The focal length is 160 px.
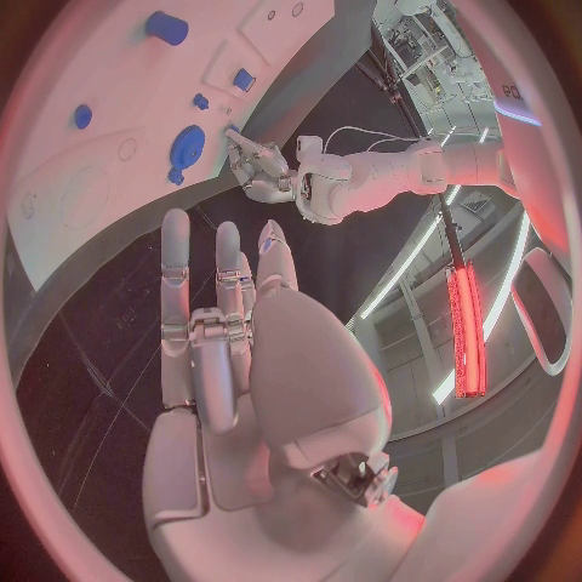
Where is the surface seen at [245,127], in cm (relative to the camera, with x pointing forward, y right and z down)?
(29.3, -9.0, -29.4)

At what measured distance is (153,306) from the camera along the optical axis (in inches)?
24.00

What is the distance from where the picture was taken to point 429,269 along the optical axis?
2316mm

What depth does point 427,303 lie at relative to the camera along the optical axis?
2191mm

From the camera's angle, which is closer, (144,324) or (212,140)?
(212,140)

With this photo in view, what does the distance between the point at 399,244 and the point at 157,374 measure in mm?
1766

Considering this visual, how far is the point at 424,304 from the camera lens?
2216 millimetres

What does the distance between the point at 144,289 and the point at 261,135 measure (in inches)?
27.69

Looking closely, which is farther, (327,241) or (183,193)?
(327,241)

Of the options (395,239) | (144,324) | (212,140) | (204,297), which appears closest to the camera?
(212,140)

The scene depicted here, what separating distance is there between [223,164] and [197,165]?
11.3cm

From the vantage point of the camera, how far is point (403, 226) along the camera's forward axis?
1.12 m

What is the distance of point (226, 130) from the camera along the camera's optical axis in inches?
9.57

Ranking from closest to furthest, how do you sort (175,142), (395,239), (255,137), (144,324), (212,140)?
(175,142), (212,140), (255,137), (144,324), (395,239)

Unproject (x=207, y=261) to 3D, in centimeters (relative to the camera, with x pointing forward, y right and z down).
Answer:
(85.7, -43.7, -13.1)

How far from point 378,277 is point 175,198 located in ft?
4.74

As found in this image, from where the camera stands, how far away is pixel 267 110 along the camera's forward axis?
30.0cm

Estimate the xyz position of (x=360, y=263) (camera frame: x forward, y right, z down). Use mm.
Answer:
(1244, 617, -174)

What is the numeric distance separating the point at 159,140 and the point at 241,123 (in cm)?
19.4

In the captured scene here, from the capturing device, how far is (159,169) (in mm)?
170

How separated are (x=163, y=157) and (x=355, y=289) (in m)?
1.41

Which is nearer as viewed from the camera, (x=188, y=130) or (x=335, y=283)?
(x=188, y=130)

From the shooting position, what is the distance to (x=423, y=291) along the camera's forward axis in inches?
89.49
